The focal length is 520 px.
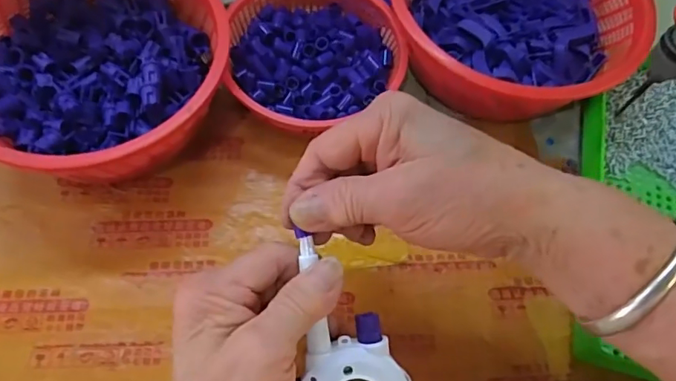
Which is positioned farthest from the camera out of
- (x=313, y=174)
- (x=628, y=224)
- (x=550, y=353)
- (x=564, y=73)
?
(x=564, y=73)

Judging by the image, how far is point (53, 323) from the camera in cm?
32.0

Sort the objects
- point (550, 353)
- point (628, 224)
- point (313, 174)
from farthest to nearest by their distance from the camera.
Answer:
point (550, 353), point (313, 174), point (628, 224)

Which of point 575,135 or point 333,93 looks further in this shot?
point 575,135

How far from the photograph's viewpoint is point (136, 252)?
347 mm

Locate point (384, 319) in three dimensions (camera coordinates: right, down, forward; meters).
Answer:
(0.030, 0.085, 0.345)

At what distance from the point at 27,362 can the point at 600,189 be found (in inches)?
12.95

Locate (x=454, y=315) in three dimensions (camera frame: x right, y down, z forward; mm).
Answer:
(76, 82, 348)

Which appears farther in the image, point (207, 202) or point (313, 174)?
point (207, 202)

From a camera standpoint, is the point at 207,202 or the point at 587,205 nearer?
the point at 587,205

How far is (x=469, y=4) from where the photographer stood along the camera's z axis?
1.368 ft

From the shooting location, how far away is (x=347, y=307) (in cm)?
34.4

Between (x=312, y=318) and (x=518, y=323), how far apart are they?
0.566 feet

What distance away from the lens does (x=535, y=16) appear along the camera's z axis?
0.408 metres

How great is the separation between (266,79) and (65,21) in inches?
6.05

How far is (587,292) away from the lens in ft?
0.786

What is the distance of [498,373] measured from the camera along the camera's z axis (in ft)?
1.103

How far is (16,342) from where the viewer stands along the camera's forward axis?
0.314 metres

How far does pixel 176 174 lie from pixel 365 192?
19.1cm

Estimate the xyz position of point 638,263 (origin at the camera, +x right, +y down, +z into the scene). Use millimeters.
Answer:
(122, 30, 220)

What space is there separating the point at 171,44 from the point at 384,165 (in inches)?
8.01

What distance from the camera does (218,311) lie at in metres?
0.231

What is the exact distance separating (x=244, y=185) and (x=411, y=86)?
0.533 feet
